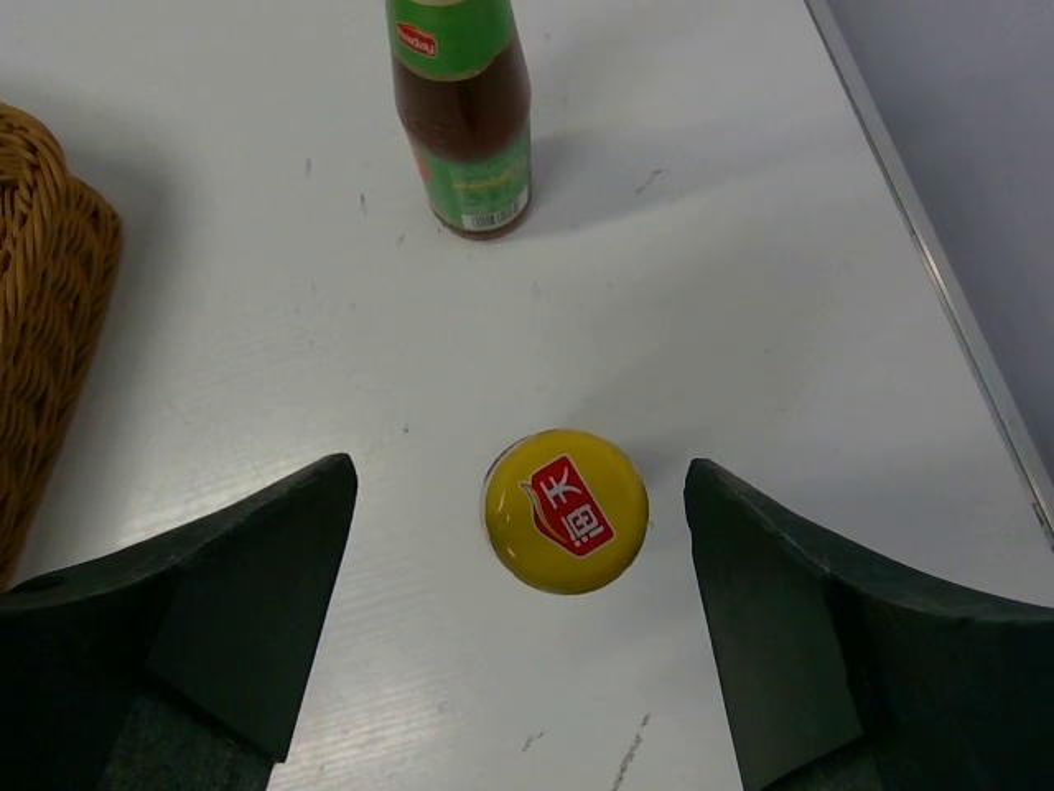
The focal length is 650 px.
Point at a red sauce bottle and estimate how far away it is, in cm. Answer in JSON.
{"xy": [463, 86], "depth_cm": 21.6}
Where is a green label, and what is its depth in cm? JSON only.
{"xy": [445, 40], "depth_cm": 19.8}
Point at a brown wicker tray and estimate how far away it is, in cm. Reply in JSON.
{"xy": [60, 231], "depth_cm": 28.6}
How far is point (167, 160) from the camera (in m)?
0.342
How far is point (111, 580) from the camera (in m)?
0.077
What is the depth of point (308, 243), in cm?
33.5
